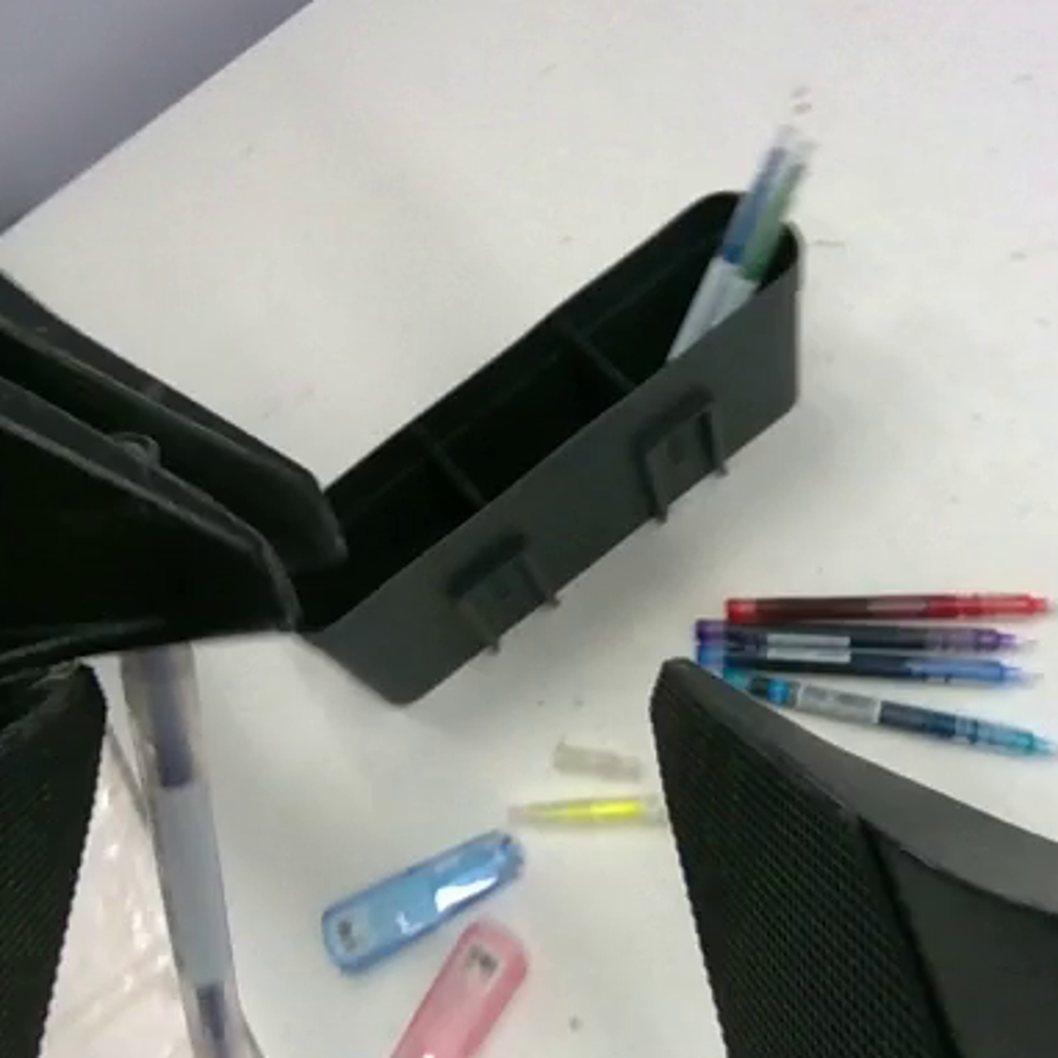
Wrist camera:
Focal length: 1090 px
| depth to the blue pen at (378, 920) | 43 cm |
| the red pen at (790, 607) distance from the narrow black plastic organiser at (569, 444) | 12 cm |
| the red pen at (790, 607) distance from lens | 43 cm |
